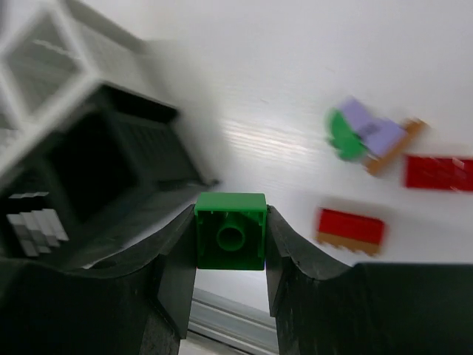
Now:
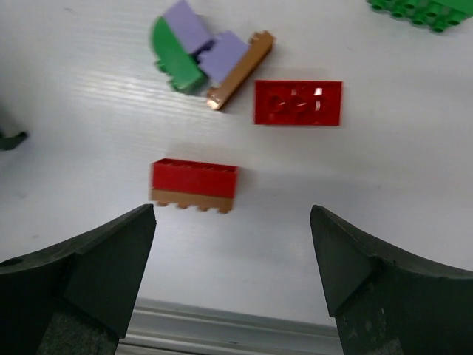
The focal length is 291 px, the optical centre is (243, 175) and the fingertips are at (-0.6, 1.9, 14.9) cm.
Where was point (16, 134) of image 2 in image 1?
[211, 182]
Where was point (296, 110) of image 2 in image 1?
[441, 179]
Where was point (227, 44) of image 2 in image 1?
[386, 129]
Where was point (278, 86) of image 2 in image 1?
[426, 160]
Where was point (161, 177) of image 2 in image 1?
[325, 224]
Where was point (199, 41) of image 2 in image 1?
[362, 125]
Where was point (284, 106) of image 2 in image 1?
[430, 175]
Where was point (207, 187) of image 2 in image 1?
[359, 234]
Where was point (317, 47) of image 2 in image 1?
[459, 128]
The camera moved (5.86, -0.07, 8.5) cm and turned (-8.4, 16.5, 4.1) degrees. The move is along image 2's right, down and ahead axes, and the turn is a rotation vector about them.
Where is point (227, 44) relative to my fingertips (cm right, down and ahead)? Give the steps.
Same point in image 1: (386, 129)
Lens distortion: small
With the camera's turn undone = (386, 129) rotated by (8.4, -16.5, -4.1) degrees = (291, 83)
Shift in x = 291 - 227 = 64 px
Pixels from centre = 291 - 243 = 48 px
Depth = (focal length × move right - pixels from centre × move ahead) / shift = (291 × 5.86 - 48 × 8.5) / 64 = (1705.26 - 408) / 64 = 1297.26 / 64 = 20.3 cm
Right of the camera = (x - centre x) × depth / focal length = (227 - 243) × 20.3 / 291 = -1.1 cm
Down from the camera = (y - centre y) × depth / focal length = (44 - 175) × 20.3 / 291 = -9.1 cm
From the fingertips = (right, down, depth) - fingertips = (-1.1, -9.1, 20.3) - (-0.6, 1.9, 14.9) = (-0.5, -11.0, 5.4) cm
Between the fingers? no
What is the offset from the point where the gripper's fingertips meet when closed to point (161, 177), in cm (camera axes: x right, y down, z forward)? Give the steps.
Same point in image 1: (325, 224)
Lens distortion: small
With the camera's turn undone = (325, 224) rotated by (8.4, -16.5, -4.1) degrees = (240, 177)
Shift in x = 240 - 161 = 79 px
Pixels from centre = 240 - 243 = -3 px
Depth = (focal length × move right - pixels from centre × move ahead) / shift = (291 × 5.86 - (-3) × 8.5) / 79 = (1705.26 - (-25.5)) / 79 = 1730.76 / 79 = 21.9 cm
Right of the camera = (x - centre x) × depth / focal length = (161 - 243) × 21.9 / 291 = -6.2 cm
Down from the camera = (y - centre y) × depth / focal length = (177 - 175) × 21.9 / 291 = 0.2 cm
From the fingertips = (right, down, depth) - fingertips = (-6.2, 0.2, 21.9) - (-0.6, 1.9, 14.9) = (-5.6, -1.7, 7.0) cm
Between the fingers? no
